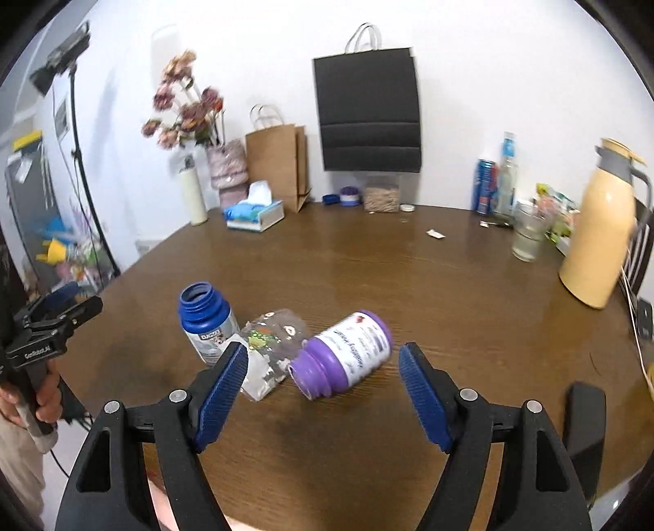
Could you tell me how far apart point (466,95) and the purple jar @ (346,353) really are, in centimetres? About 74.6 cm, straight-line.
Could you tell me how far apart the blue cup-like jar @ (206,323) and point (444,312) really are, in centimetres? About 31.3 cm, straight-line.
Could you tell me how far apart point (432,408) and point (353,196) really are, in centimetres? About 71.9 cm, straight-line.
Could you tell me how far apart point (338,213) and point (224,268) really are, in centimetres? About 35.2 cm, straight-line.
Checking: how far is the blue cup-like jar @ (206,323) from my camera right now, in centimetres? Maybe 25.0 cm.
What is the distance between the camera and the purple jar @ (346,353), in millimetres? The camera is 225 mm from the purple jar @ (346,353).
